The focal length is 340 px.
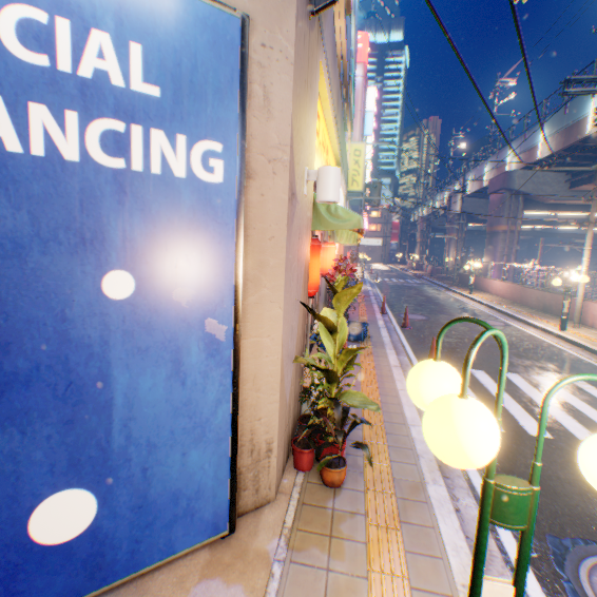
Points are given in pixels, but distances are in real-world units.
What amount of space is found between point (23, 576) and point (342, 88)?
1380cm

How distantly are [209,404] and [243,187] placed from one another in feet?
5.98

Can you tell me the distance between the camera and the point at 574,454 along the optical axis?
209 inches

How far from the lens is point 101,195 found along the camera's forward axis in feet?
7.05

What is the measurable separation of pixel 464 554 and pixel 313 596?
1.48 meters

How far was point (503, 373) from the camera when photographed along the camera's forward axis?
1.55 m

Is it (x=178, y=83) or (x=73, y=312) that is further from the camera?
(x=178, y=83)

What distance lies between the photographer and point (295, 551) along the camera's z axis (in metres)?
3.11

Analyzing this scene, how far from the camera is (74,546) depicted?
2.39 meters

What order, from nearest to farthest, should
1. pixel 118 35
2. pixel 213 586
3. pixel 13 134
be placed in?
pixel 13 134
pixel 118 35
pixel 213 586

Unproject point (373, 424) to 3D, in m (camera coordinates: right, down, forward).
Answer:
(1.18, 1.98, 5.40)

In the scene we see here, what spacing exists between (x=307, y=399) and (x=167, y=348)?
2696 mm

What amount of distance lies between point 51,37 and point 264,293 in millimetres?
2280

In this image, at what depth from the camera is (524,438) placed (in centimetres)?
568

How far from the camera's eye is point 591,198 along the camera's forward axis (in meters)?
13.1

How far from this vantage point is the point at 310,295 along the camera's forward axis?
5.34 metres

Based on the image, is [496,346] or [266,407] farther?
[496,346]

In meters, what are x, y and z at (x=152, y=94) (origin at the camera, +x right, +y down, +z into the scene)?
(-0.99, -1.38, 2.22)

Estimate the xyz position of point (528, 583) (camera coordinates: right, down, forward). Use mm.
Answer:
(2085, 2580, 3189)

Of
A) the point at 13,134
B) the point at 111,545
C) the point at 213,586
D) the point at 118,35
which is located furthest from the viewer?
the point at 213,586

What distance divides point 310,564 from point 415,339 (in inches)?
374

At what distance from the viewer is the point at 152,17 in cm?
215

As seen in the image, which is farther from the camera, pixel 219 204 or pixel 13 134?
pixel 219 204
